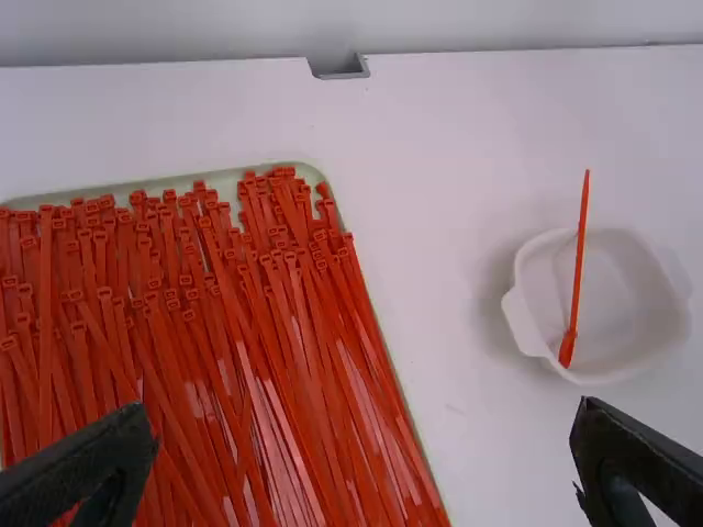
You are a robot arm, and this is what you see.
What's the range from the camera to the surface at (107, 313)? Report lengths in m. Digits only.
0.293
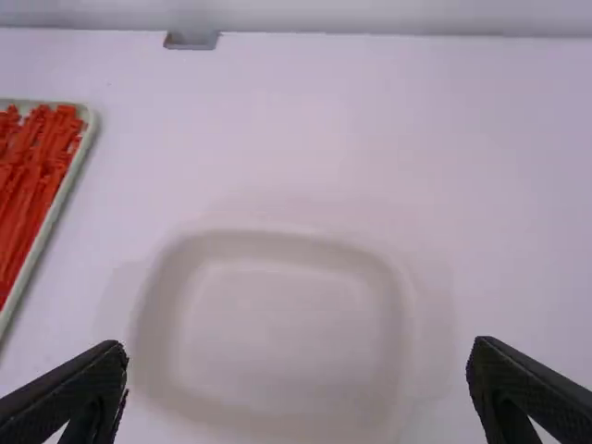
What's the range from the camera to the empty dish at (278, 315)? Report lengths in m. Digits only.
0.275
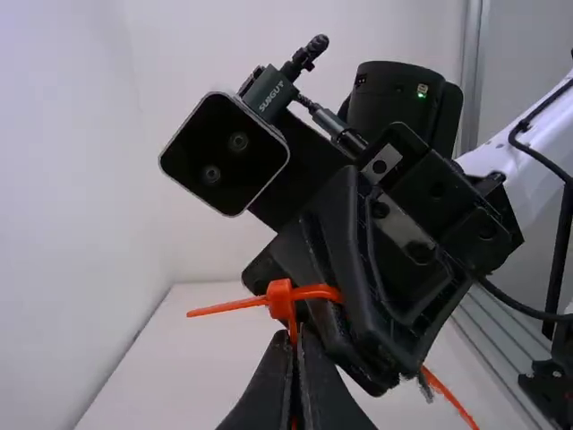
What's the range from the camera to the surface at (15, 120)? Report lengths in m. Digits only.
0.482
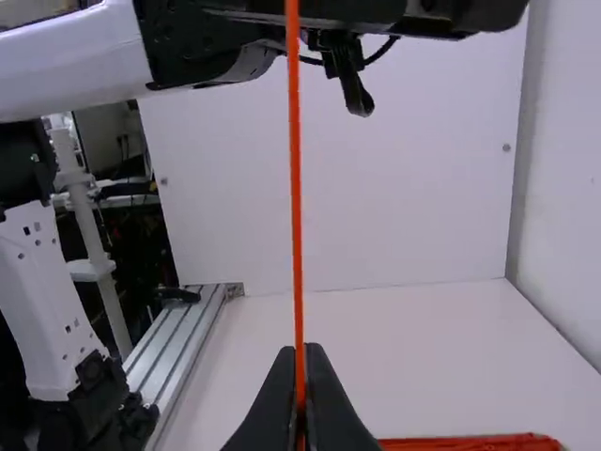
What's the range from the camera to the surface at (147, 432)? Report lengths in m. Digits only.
0.488
